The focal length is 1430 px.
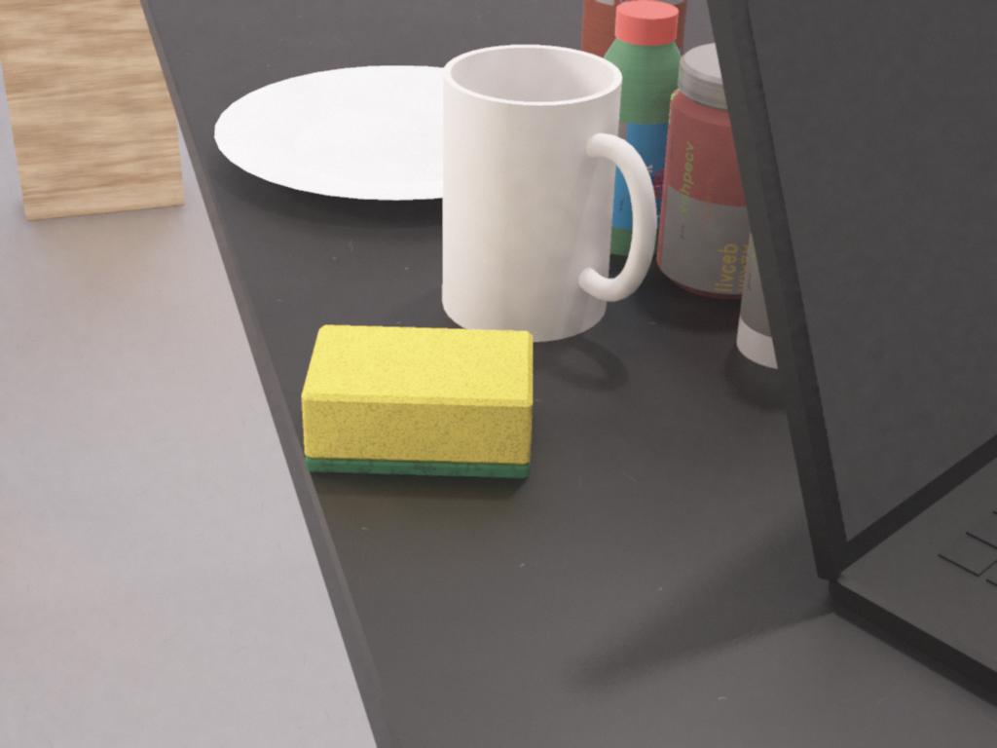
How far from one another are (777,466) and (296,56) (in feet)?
1.810

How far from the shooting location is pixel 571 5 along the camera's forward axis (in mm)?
1113

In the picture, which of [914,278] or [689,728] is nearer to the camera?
[689,728]

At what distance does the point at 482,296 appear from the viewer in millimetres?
652

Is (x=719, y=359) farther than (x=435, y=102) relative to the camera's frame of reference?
No

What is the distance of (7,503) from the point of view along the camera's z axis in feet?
6.957

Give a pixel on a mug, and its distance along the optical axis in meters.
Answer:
(536, 191), 0.619 meters

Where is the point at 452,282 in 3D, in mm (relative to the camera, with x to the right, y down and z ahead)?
(-21, -42, 665)

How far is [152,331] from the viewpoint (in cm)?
257.1

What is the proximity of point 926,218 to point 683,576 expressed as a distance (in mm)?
158

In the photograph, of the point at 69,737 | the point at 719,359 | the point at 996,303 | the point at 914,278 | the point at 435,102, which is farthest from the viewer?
the point at 69,737

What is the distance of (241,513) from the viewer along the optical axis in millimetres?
2110

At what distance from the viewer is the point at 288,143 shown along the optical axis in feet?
2.767

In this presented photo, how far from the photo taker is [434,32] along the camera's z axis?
41.24 inches

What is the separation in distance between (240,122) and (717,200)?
12.60 inches

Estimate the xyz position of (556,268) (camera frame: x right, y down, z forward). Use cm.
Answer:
(2.6, -4.7, 64.1)

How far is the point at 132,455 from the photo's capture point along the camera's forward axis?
2.234 m

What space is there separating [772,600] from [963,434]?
0.350 ft
